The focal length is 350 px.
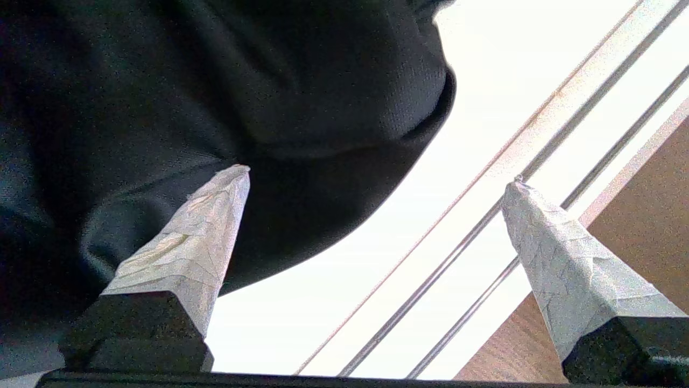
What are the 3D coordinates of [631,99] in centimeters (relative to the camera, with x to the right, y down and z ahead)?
(22.8, -7.9, 27.8)

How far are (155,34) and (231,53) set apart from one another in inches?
1.30

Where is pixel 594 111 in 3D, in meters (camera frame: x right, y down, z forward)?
(0.195, -0.068, 0.273)

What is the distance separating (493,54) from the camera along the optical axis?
259 mm

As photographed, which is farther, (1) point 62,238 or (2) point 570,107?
(2) point 570,107

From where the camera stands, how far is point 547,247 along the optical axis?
87mm

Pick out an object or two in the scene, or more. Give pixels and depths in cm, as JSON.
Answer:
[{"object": "black garment", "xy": [215, 80], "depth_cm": 14.3}]

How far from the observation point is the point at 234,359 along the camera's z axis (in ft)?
0.780

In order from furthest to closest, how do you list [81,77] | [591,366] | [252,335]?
[252,335], [81,77], [591,366]

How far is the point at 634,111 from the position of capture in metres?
0.279

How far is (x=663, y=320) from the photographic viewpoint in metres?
0.064

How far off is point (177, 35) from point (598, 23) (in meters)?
0.303

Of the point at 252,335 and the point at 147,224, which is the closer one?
the point at 147,224

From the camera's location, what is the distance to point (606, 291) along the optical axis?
6.9 centimetres

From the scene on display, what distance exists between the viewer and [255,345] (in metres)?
0.240

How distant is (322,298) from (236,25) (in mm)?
177

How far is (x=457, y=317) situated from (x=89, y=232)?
236 millimetres

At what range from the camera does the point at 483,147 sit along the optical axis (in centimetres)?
26.0
